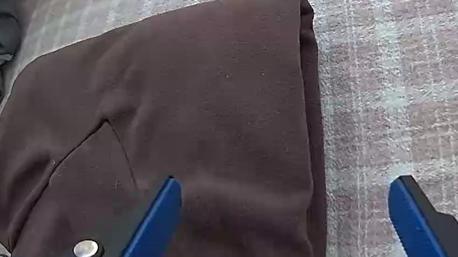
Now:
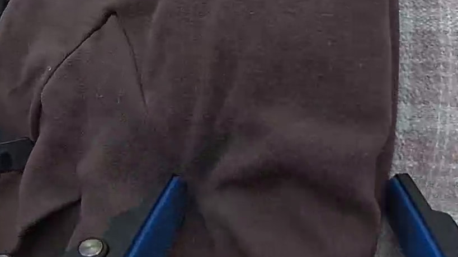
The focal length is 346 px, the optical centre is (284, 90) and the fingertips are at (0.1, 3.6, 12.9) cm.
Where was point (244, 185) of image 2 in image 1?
[214, 238]
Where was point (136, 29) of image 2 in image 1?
[123, 130]
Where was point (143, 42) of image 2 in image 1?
[129, 140]
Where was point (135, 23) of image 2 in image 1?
[121, 125]
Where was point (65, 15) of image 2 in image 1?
[60, 116]
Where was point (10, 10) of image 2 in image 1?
[8, 108]
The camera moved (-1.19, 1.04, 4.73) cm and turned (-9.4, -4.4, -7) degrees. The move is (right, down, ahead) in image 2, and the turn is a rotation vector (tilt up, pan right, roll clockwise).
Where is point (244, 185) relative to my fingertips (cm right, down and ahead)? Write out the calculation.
Match in image 1: (214, 238)
Lens distortion: too large to triangulate
Depth by eye ≈ 10.6 cm
Right of the camera = (x - centre x) * depth / focal length = (244 - 284) * 10.6 / 346 = -1.2 cm
Down from the camera = (y - centre y) * depth / focal length = (185 - 90) * 10.6 / 346 = 2.9 cm
From the fingertips = (right, down, depth) - fingertips = (-1.2, 2.9, 10.6) - (0.1, 3.6, 12.9) = (-1.3, -0.7, -2.3) cm
Is that point where the fingertips would close? maybe
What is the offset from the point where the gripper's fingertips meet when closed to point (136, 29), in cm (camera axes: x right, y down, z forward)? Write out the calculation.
Match in image 1: (123, 130)
Lens distortion: too large to triangulate
Depth by eye ≈ 13.7 cm
Right of the camera ≈ -6.3 cm
Down from the camera ≈ -2.6 cm
From the fingertips = (right, down, depth) - fingertips = (-6.3, -2.6, 13.7) - (0.1, 3.6, 12.9) = (-6.4, -6.2, 0.8) cm
Is that point where the fingertips would close? no
